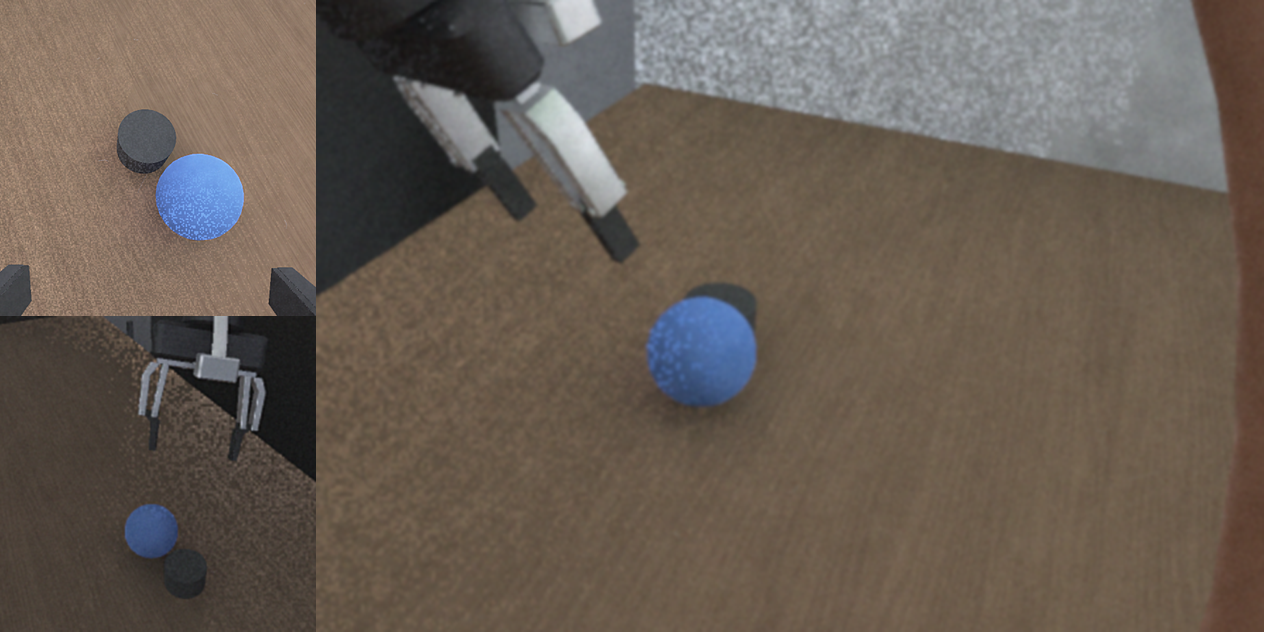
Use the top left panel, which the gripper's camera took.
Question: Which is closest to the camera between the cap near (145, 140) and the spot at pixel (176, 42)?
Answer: Closer: the cap near (145, 140)

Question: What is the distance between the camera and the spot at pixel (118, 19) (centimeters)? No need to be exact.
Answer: Roughly 28 cm from the viewpoint.

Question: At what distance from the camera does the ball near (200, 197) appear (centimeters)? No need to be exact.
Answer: The camera is 16 cm from the ball near (200, 197).

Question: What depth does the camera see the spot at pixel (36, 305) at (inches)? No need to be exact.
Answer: Approximately 7 in.

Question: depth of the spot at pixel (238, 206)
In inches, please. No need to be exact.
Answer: Around 7 in.

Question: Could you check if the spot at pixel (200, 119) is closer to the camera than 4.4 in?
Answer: Nope.

